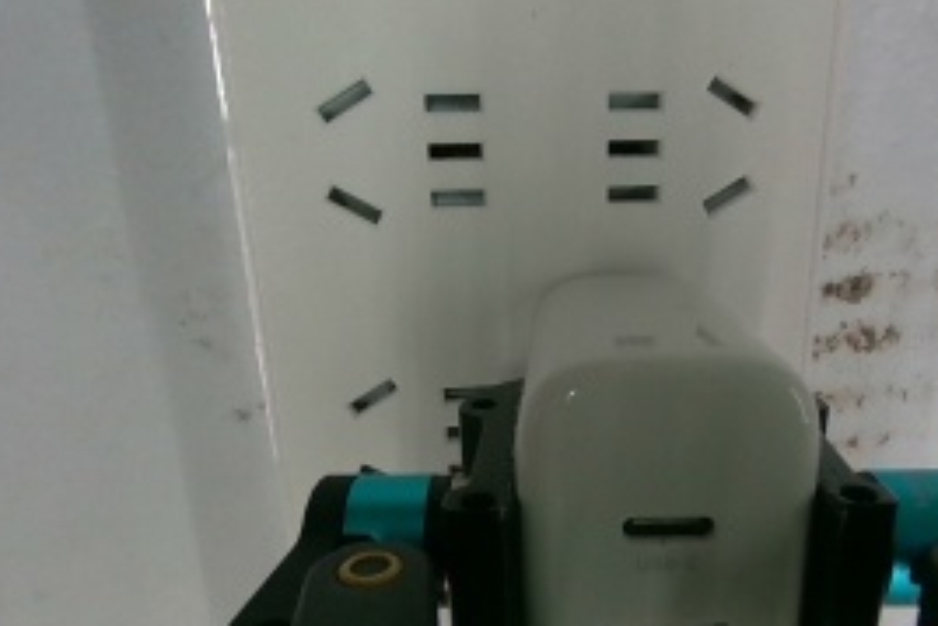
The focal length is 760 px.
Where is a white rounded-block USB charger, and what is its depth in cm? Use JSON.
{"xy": [663, 592], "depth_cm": 7.8}
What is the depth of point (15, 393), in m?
0.134
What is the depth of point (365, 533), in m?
0.081
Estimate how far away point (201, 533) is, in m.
0.149
